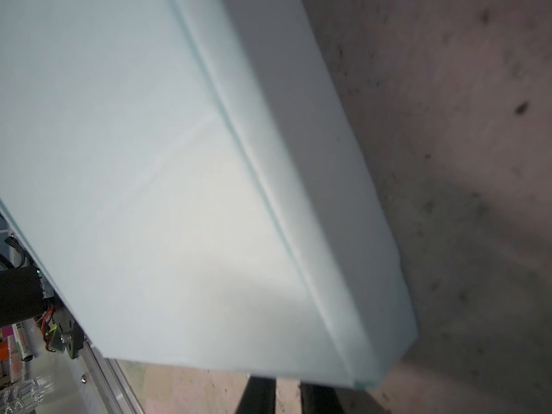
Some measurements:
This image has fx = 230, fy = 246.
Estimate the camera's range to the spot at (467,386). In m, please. 0.062
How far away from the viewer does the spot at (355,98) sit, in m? 0.075
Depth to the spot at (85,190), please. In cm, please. 7.5
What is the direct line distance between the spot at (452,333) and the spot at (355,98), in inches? 2.8
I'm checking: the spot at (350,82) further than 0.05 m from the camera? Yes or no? Yes.
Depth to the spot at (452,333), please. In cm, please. 6.4
